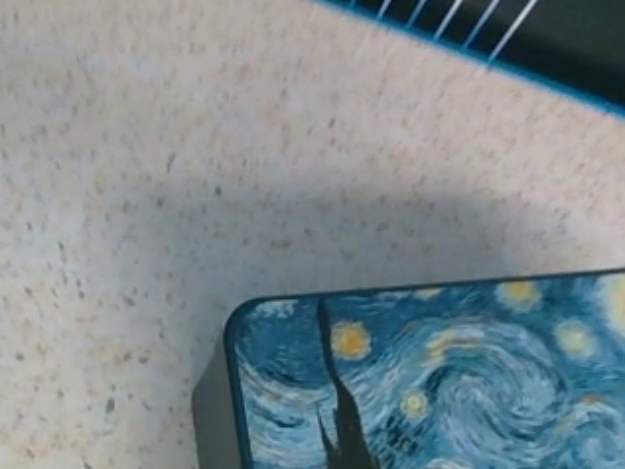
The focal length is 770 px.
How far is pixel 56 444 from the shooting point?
11.04 inches

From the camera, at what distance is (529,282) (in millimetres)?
280

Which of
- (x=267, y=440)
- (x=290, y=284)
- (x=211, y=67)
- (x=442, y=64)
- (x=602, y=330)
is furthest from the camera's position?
(x=442, y=64)

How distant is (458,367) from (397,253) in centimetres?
11.3

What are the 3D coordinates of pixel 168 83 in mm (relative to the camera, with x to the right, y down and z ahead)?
(-70, -74, 367)

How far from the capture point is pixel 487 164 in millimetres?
406

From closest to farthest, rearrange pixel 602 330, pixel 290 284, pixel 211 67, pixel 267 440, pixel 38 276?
pixel 267 440
pixel 602 330
pixel 38 276
pixel 290 284
pixel 211 67

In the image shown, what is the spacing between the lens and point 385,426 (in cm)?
23.9

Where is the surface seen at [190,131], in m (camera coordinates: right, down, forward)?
(-0.058, -0.049, 0.359)

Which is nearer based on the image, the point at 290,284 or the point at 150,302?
the point at 150,302

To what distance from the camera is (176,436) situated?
29.5 centimetres

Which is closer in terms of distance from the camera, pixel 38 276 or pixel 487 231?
pixel 38 276

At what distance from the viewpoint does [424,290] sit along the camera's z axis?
265 millimetres

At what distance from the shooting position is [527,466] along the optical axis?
248 millimetres

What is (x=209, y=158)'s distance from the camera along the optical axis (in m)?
0.35

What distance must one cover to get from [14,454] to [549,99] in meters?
0.34

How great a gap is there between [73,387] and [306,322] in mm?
102

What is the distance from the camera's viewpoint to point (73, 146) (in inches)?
13.22

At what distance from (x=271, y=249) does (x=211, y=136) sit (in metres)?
0.06

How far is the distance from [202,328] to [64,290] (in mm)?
57

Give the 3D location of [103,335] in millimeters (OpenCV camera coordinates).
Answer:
(-82, 39, 303)

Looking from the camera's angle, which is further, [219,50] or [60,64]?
[219,50]

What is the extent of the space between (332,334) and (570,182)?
0.741 feet
